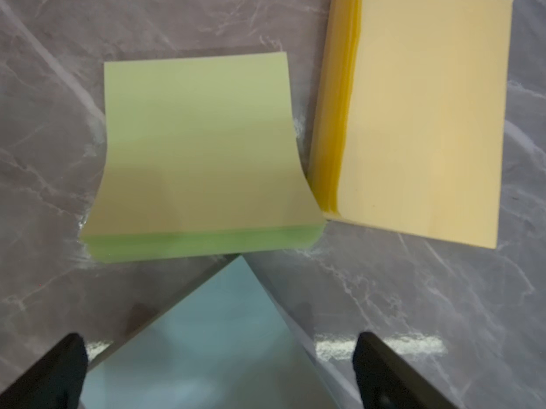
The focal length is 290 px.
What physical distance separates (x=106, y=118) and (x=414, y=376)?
0.128 m

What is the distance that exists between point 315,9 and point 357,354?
5.31 inches

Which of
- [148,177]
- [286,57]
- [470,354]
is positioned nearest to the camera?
[148,177]

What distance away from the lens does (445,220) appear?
5.19 inches

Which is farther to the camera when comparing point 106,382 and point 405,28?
point 405,28

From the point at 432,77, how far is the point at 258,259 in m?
0.100

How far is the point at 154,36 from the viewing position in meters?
0.120

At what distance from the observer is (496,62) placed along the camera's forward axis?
0.463 ft

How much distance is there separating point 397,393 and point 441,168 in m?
0.082

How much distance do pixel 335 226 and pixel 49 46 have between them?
146 mm

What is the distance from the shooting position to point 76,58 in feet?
0.371

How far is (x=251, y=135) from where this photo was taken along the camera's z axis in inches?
4.66

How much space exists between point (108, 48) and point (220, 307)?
114 millimetres

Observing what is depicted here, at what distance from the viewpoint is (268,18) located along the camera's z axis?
0.430 ft

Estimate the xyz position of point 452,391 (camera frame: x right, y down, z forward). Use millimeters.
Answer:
(71, 71, 141)

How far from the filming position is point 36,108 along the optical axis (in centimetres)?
10.9

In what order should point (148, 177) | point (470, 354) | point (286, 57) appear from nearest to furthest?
point (148, 177), point (286, 57), point (470, 354)

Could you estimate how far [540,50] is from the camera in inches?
6.17

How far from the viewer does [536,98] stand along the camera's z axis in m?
0.155

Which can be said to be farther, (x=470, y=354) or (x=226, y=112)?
(x=470, y=354)

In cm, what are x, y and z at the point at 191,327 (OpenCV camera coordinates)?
(-3.1, 4.3, 10.9)

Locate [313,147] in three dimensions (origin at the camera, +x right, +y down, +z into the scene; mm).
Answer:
(16, -23, 129)

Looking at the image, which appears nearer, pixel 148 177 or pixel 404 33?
pixel 148 177
